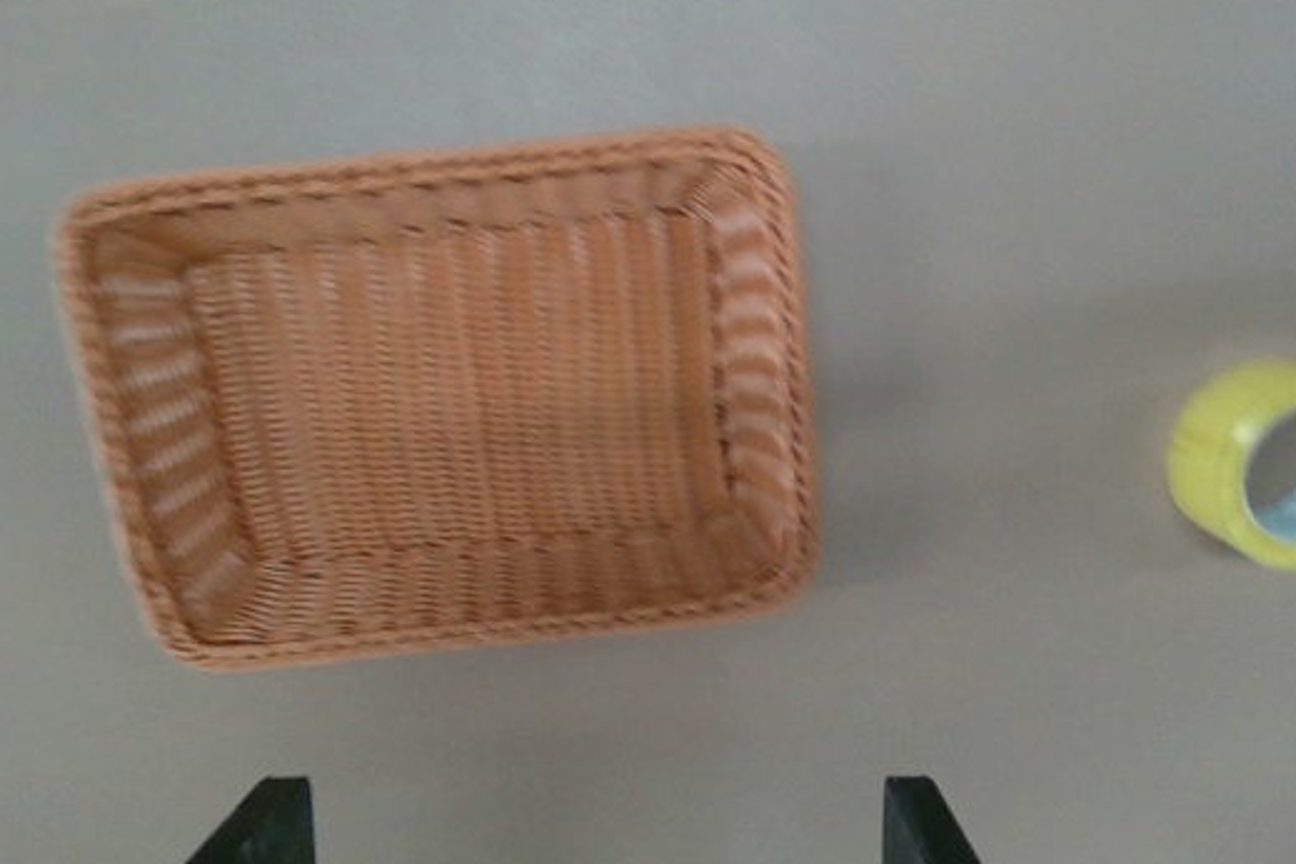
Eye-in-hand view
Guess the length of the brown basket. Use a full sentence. The overall length of the brown basket works out to 340 millimeters.
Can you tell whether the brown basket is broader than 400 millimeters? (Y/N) N
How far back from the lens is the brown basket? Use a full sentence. The photo places the brown basket at a depth of 442 millimeters.
